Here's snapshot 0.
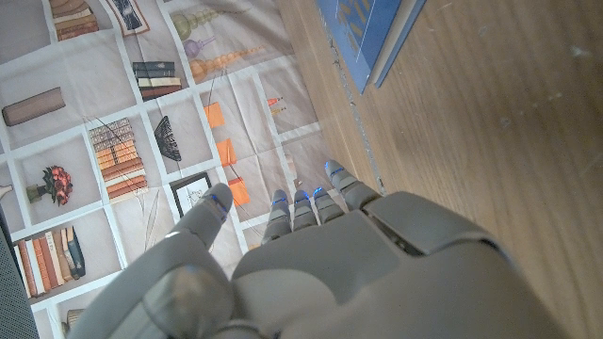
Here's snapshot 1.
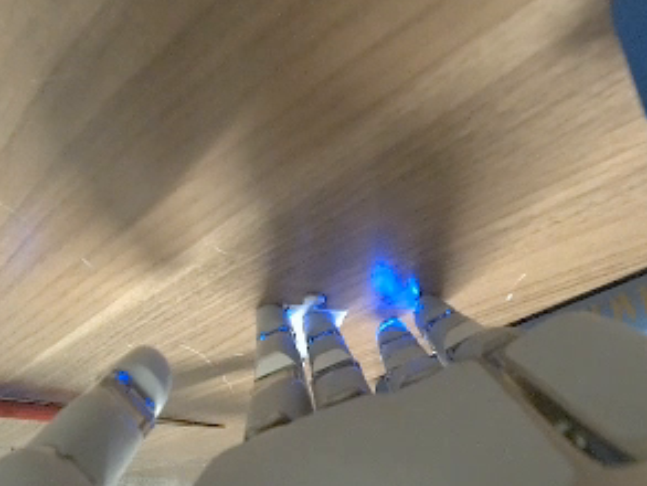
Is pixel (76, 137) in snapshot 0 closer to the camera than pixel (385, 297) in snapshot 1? No
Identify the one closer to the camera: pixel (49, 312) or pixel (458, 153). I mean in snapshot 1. pixel (458, 153)
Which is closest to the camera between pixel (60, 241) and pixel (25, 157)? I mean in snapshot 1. pixel (25, 157)
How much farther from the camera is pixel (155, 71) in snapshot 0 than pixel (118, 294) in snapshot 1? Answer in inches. 14.9
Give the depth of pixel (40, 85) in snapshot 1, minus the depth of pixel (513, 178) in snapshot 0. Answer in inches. -1.0
